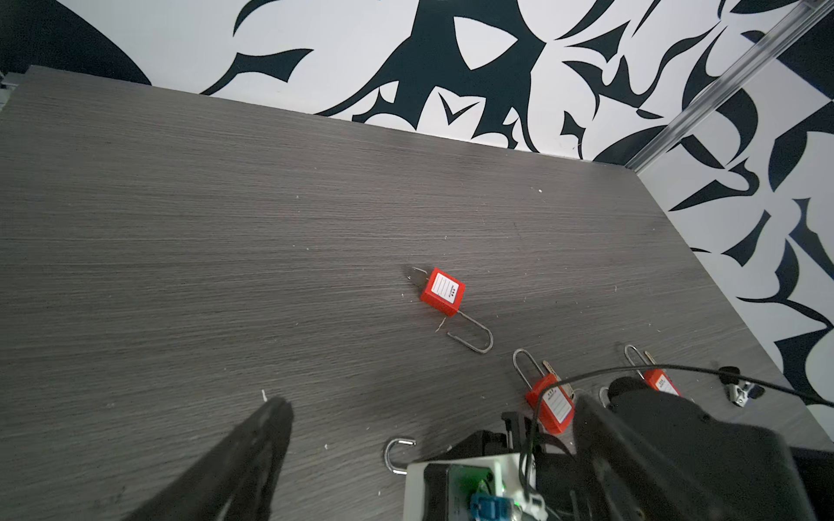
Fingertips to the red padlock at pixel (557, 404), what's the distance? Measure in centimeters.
around 30 cm
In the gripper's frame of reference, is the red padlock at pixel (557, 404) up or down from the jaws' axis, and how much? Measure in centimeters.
down by 20 cm
